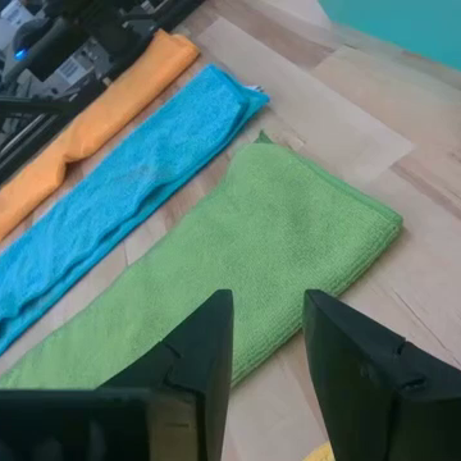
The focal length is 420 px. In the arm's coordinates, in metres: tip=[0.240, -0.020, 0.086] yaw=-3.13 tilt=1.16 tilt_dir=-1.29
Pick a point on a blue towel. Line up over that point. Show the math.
Blue towel: at (191, 128)
Going straight down, the gripper lands at: (383, 414)
Gap right in the image: about -0.120 m
Gap up in the image: about 0.297 m
Image right, in the arm's axes = (cos(yaw), sin(yaw)) = (cos(-3.13), sin(-3.13)) = (-1.000, -0.012)
Image up, in the arm's axes = (-sin(yaw), cos(yaw)) = (0.012, -1.000)
Move = gap right * image right + gap up * image up = -0.120 * (-1.000, -0.012) + 0.297 * (0.012, -1.000) = (0.124, -0.296) m
Goal = tip + move = (0.240, -0.020) + (0.124, -0.296) = (0.364, -0.316) m
Length of the move = sqrt(0.124^2 + (-0.296)^2) = 0.321 m
Lined up already (within 0.02 m)? 0.321 >= 0.02, so no
